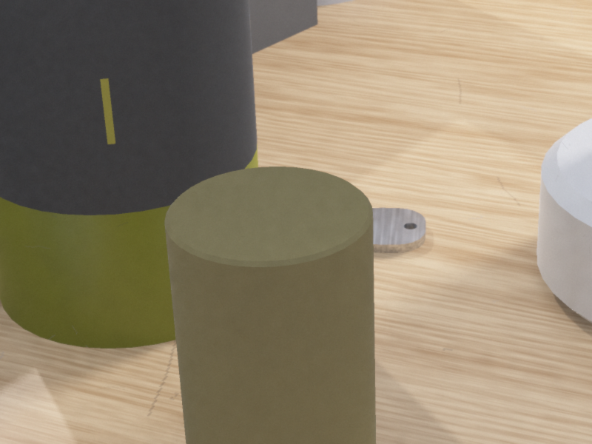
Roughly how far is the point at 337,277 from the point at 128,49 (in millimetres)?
111

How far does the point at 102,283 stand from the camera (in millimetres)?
348

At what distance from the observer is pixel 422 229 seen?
40.3 centimetres

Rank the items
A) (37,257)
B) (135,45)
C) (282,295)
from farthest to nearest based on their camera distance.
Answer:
1. (37,257)
2. (135,45)
3. (282,295)

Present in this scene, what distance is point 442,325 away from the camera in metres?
0.361

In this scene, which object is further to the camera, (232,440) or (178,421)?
(178,421)

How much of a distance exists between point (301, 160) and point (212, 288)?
0.738 feet

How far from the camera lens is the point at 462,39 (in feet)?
1.787

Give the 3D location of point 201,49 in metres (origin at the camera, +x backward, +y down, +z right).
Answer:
(-0.330, -0.042, -0.023)

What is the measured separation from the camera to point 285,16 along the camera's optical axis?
54.9 centimetres

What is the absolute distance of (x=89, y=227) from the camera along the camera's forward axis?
34.1 centimetres

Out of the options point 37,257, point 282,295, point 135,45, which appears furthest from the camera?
point 37,257

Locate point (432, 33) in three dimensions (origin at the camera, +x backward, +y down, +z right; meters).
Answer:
(-0.552, -0.077, 0.056)

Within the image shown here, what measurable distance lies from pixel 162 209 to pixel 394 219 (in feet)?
0.303

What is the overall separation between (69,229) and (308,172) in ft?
0.349

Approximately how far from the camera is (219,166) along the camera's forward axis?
34.8 cm

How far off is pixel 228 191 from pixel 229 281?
0.085ft

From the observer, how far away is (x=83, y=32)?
1.036 ft

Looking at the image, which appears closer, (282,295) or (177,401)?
(282,295)

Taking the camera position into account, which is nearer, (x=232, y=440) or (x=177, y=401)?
(x=232, y=440)

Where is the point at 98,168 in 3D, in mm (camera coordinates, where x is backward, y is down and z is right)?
(-333, -13, -48)

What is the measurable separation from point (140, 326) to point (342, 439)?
0.118m

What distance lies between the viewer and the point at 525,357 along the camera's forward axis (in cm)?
34.7
